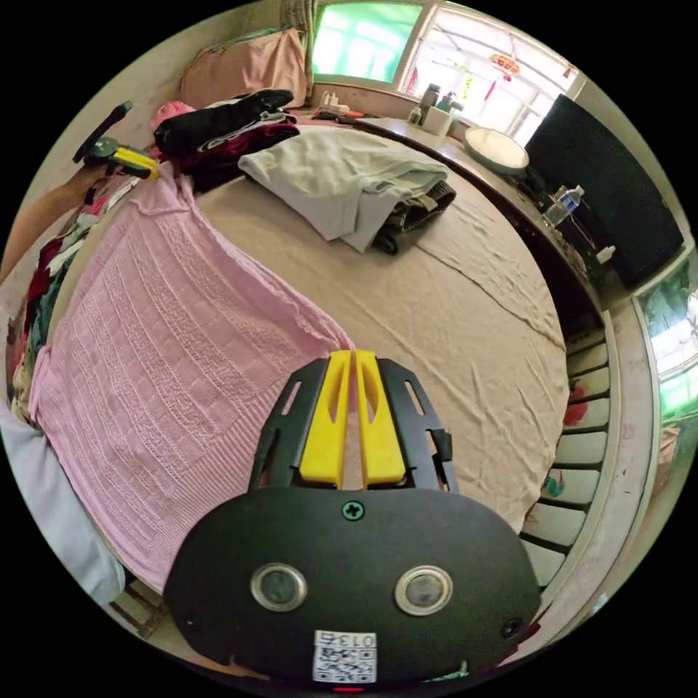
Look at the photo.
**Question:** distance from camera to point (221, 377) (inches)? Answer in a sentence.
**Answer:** The depth of point (221, 377) is 7.2 inches.

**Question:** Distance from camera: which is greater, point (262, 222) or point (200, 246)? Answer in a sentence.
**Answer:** Checking point (262, 222) against point (200, 246), the farther from the camera turns out to be point (262, 222).

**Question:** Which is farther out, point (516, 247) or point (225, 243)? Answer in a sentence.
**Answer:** Seen from the camera, of point (516, 247) and point (225, 243) the further one is point (516, 247).

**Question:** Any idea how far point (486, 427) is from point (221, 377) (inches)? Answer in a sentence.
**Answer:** The real-world distance between point (486, 427) and point (221, 377) is approximately 12.6 inches.

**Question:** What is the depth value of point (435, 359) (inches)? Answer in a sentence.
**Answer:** Looking through the camera, point (435, 359) is about 9.3 inches away.

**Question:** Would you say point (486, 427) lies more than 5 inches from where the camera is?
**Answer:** yes

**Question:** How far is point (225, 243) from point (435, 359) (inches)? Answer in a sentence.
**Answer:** distance from point (225, 243) to point (435, 359) is roughly 12.6 inches

